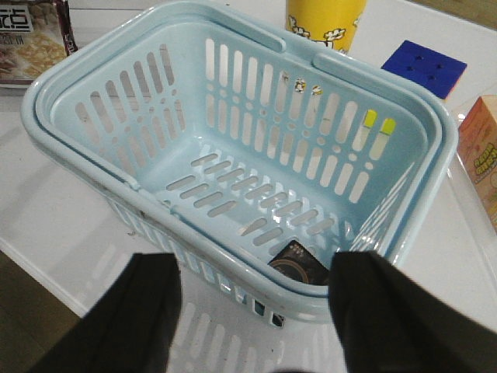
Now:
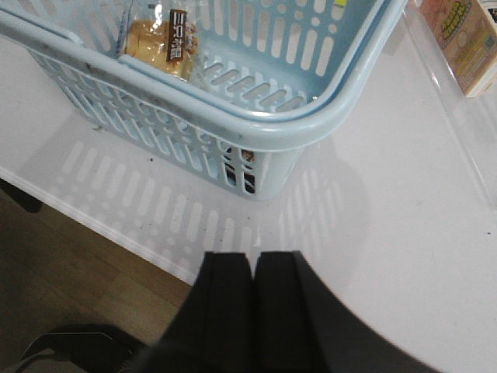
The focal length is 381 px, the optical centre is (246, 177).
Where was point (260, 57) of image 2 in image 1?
[295, 176]
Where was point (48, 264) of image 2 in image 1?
[52, 334]
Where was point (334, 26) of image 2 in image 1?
[371, 164]
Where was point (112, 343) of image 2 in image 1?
out of view
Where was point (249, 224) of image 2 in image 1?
[272, 357]
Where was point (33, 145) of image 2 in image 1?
[67, 245]
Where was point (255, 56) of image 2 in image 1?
[290, 174]
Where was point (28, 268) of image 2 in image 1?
[32, 336]
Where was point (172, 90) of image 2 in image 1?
[218, 249]
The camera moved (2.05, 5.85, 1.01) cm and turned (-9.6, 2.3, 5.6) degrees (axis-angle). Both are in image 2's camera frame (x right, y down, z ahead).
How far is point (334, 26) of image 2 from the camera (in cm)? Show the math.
In image 1: (371, 164)
Lens distortion: small
Without the rotation = (371, 164) rotated by (9.6, -2.3, -5.6) degrees = (352, 88)
Shift in y = 88 - 26 = 62 px
Pixels from centre = 88 - 177 = -89 px
Depth = (focal length · move down - pixels from centre · move ahead) / shift = (381 · 5.85 - (-89) · 1.01) / 62 = (2228.85 - (-89.89)) / 62 = 2318.74 / 62 = 37.4 cm
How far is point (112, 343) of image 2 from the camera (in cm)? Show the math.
In image 1: out of view, so can't triangulate
Depth ≈ 105.9 cm
